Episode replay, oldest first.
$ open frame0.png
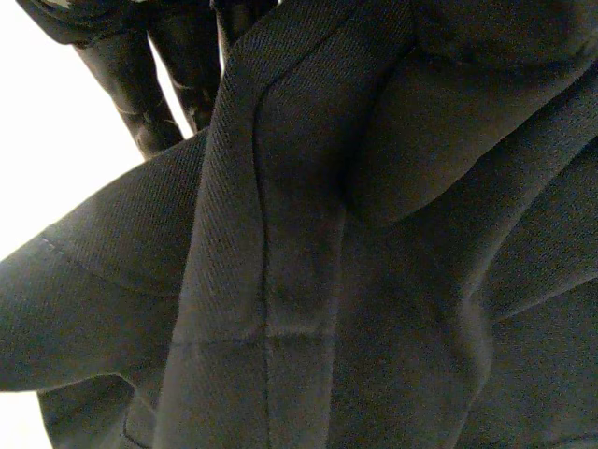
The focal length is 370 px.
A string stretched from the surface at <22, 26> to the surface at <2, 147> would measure 23 cm.
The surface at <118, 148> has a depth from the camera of 57 cm.
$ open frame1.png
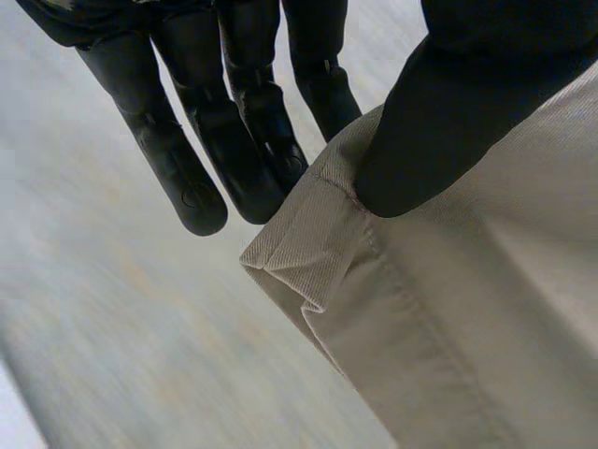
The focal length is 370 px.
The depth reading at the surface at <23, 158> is 62 cm.
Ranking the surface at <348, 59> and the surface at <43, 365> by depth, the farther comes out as the surface at <348, 59>.
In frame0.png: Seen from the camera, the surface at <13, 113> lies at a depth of 58 cm.
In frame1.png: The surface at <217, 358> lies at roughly 55 cm from the camera.
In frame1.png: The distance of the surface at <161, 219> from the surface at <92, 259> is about 13 cm.
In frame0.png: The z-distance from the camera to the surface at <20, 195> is 54 cm.
